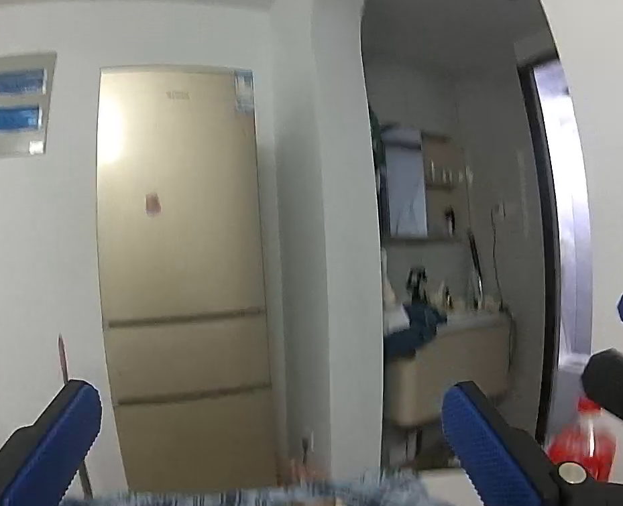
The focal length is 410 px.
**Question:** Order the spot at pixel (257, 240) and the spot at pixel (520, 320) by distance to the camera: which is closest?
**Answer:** When the spot at pixel (257, 240) and the spot at pixel (520, 320) are compared by distance to the camera, the closer is the spot at pixel (257, 240).

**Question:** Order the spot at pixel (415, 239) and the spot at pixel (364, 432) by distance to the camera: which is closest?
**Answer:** When the spot at pixel (415, 239) and the spot at pixel (364, 432) are compared by distance to the camera, the closer is the spot at pixel (364, 432).

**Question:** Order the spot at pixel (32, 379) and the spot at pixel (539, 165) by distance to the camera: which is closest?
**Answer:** When the spot at pixel (32, 379) and the spot at pixel (539, 165) are compared by distance to the camera, the closer is the spot at pixel (32, 379).

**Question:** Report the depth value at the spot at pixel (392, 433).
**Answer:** The spot at pixel (392, 433) has a depth from the camera of 2.02 m.

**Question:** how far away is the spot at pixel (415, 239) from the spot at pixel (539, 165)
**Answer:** Straight-line distance, the spot at pixel (539, 165) to the spot at pixel (415, 239): 0.81 m.

